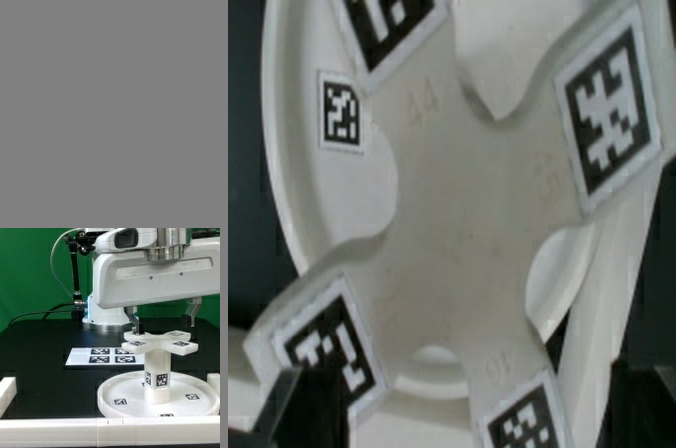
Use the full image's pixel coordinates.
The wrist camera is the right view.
is the disc @ [308, 80] closer than 40 centimeters to the camera
(Y/N)
Y
Is the surface at [575, 202] further back in the scene than the surface at [274, 99]? (Y/N)
N
depth of the surface at [449, 116]
Measure in centimeters.
Approx. 8.2 centimeters
Is it the case that the surface at [382, 146] lies farther from the camera than the surface at [390, 146]? (Y/N)
Y
Quick one: depth of the surface at [273, 110], in centimeters?
Approx. 17.5 centimeters
Could you tell me how far apart the disc @ [308, 80] and the surface at [273, 110] really are, in centimeters?
Approx. 2.1 centimeters
Say the depth of the surface at [575, 108]. Measure in centimeters.
Approx. 8.5 centimeters
